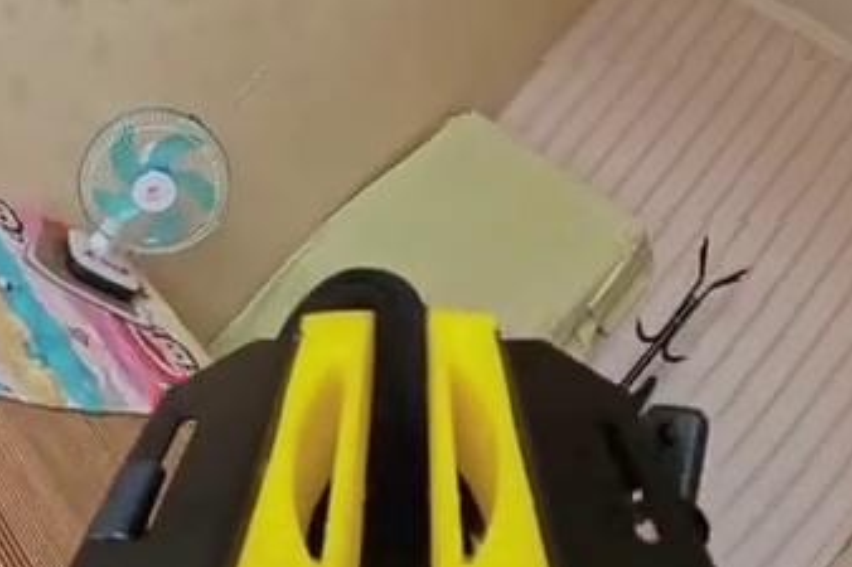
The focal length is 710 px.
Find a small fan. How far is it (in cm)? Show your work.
Pixel: (152, 190)
Endpoints: (81, 173), (205, 235)
Span in the image = sqrt((205 - 81)**2 + (235 - 173)**2) = 139 px
Actual span ~ 29.8 cm
Depth = focal length * actual span / span in the image = 710 * 29.8 / 139 = 152.2 cm
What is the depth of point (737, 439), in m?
2.271
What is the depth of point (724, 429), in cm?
227.0
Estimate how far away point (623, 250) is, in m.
2.170
